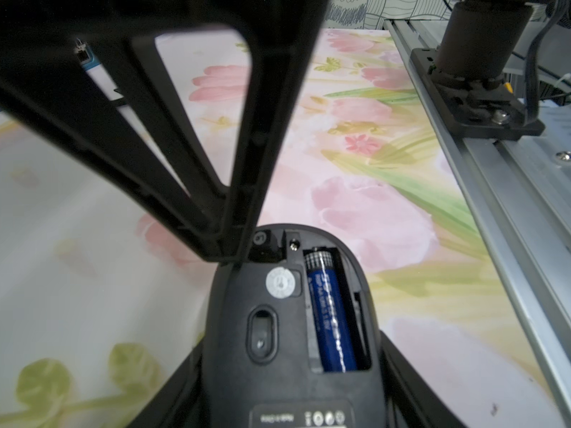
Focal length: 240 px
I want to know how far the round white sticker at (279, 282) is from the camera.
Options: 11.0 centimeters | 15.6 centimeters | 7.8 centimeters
7.8 centimeters

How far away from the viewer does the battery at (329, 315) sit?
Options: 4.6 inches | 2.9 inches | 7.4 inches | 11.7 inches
2.9 inches

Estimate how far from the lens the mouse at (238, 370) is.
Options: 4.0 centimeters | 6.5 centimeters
6.5 centimeters

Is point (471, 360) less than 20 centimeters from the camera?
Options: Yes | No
Yes

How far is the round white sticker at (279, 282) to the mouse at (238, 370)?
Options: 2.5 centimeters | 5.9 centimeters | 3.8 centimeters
2.5 centimeters

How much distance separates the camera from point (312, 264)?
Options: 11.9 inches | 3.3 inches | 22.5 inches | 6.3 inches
3.3 inches

